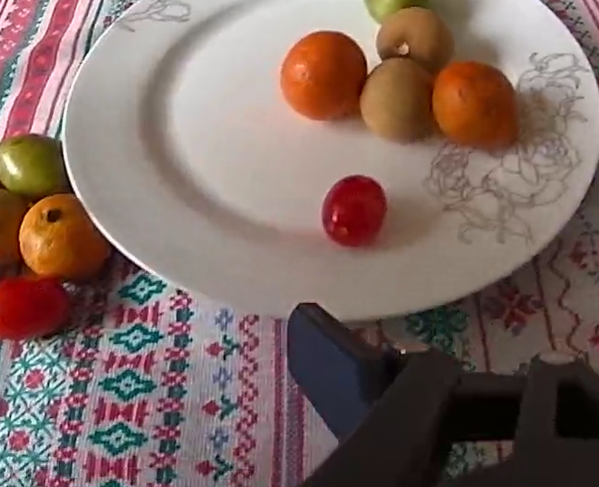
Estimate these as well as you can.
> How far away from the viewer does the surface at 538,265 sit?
21.0 cm
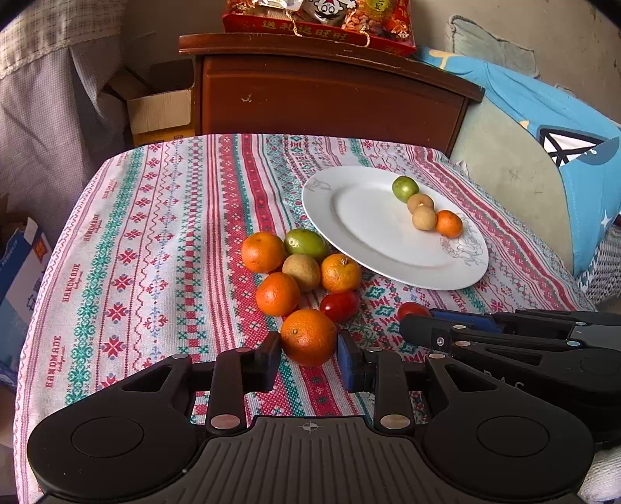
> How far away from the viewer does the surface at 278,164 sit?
34.8 cm
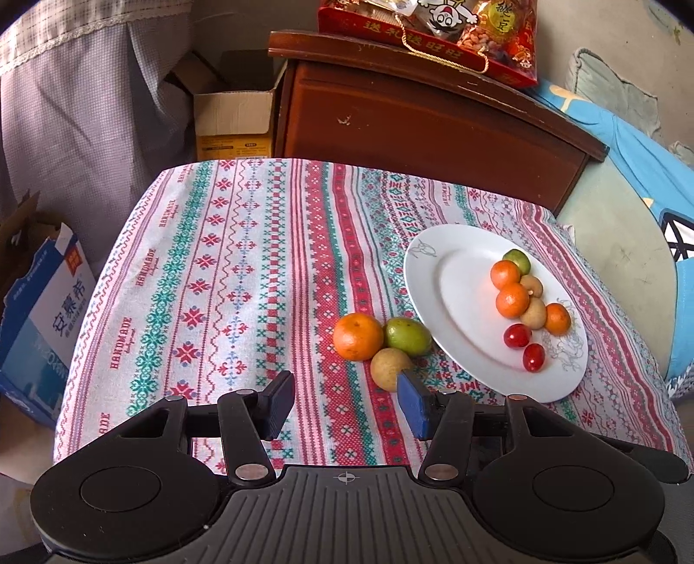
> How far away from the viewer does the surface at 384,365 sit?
19.4 cm
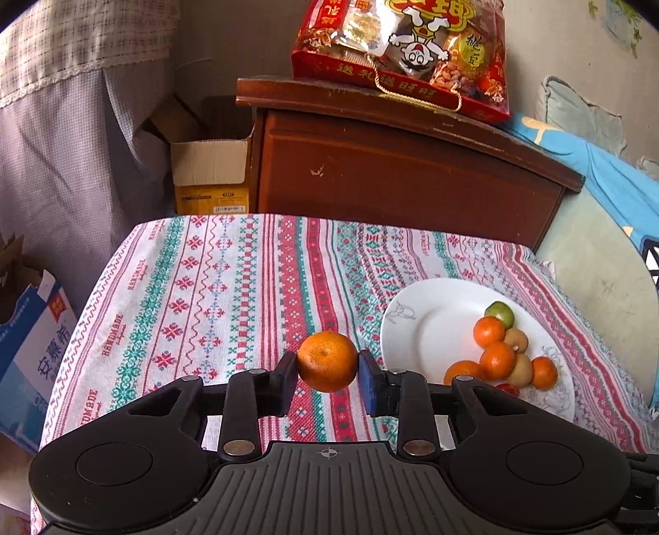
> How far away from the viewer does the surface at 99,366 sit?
17.0 cm
